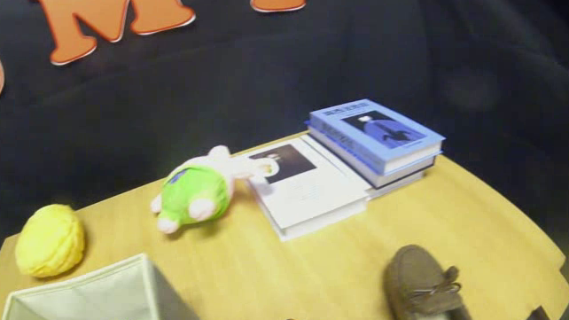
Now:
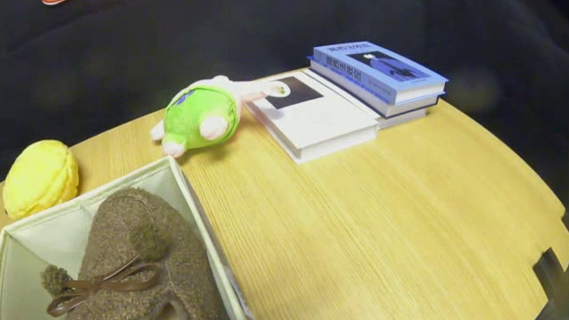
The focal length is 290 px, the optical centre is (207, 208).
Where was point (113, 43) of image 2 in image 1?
[119, 109]
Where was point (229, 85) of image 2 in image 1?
[221, 162]
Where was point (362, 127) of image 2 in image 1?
[351, 201]
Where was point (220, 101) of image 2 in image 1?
[209, 182]
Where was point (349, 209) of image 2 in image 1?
[327, 288]
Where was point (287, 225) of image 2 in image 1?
[265, 303]
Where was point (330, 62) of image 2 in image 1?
[325, 128]
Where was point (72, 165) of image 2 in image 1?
[77, 232]
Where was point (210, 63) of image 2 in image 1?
[213, 128]
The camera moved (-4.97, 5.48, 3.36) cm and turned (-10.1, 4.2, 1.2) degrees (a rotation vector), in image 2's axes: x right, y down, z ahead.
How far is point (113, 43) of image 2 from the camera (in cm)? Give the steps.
Match in image 1: (119, 109)
Lens distortion: too large to triangulate
Depth ≈ 55.3 cm
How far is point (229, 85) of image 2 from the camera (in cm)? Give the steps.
Match in image 1: (221, 162)
Lens distortion: too large to triangulate
Depth ≈ 42.9 cm
